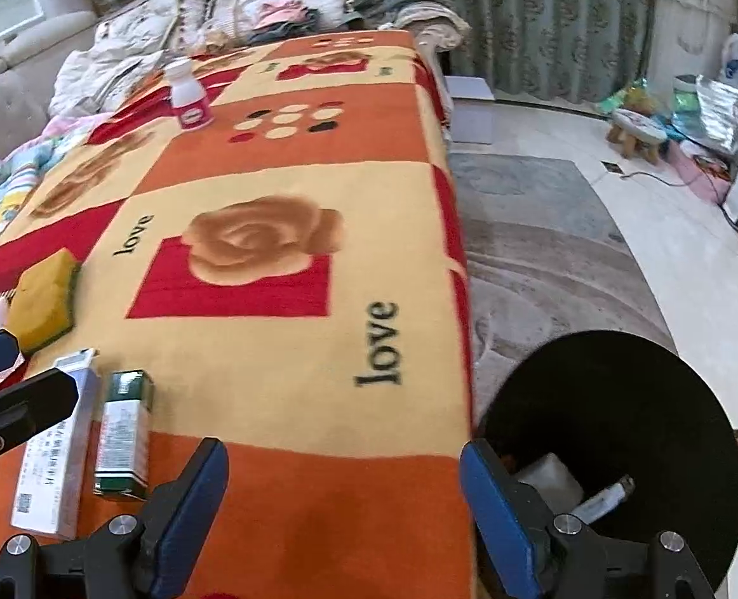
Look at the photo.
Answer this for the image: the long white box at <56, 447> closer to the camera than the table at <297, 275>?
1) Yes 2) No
1)
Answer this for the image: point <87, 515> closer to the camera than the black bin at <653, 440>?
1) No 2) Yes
2)
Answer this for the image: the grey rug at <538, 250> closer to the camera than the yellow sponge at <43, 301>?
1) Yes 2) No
2)
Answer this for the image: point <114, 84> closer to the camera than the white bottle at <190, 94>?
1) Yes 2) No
2)
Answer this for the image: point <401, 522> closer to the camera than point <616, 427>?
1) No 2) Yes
2)
